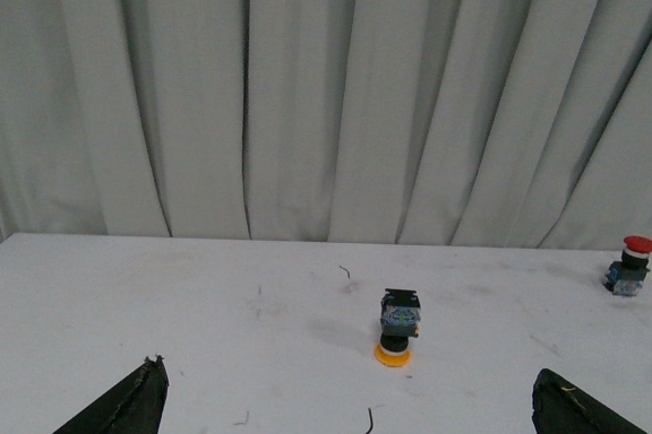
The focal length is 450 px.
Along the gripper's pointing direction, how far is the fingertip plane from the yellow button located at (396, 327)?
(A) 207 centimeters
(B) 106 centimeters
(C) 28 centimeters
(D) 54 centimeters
C
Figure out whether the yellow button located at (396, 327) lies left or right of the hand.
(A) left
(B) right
B
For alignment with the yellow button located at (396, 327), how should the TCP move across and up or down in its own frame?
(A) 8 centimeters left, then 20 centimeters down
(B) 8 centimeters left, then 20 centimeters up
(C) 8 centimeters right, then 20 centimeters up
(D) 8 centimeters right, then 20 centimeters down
D
